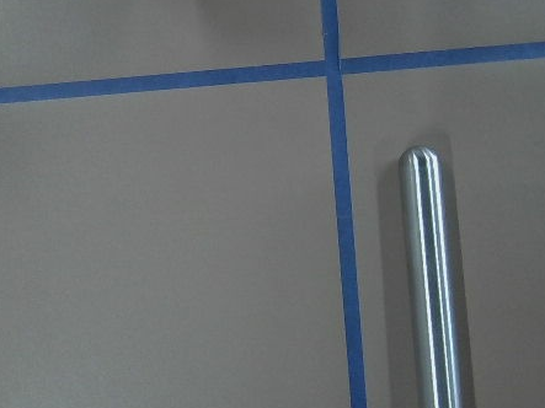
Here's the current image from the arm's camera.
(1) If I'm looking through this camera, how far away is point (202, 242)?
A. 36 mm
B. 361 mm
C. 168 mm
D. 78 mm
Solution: B.
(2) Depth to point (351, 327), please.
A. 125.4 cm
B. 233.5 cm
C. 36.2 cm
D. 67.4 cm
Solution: C.
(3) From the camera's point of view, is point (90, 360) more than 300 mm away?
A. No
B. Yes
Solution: B.
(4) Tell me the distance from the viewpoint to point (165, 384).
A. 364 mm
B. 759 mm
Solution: A.
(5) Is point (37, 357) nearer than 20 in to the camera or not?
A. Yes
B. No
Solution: A.
